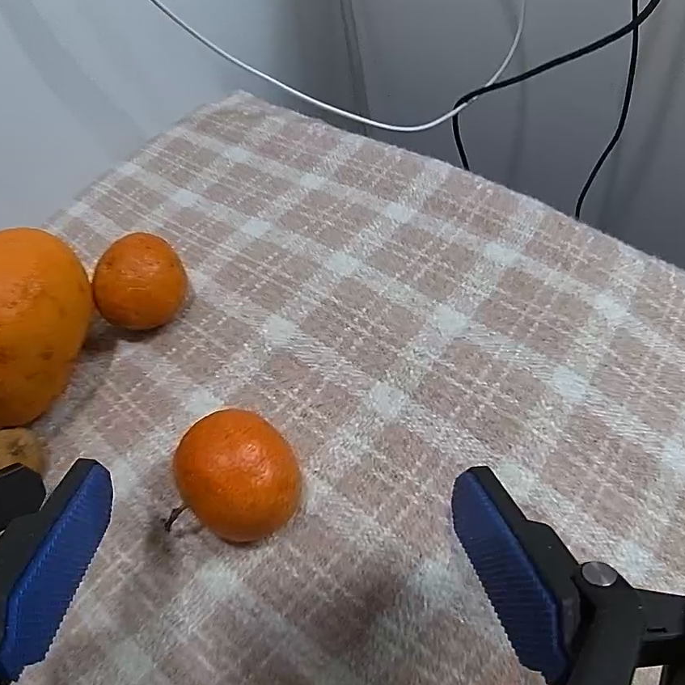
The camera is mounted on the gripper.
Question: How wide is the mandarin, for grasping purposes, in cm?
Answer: Looks like 3.7 cm.

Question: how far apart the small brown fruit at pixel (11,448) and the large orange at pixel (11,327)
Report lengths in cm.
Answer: Around 4.7 cm.

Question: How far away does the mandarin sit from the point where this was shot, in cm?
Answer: The camera is 12.3 cm from the mandarin.

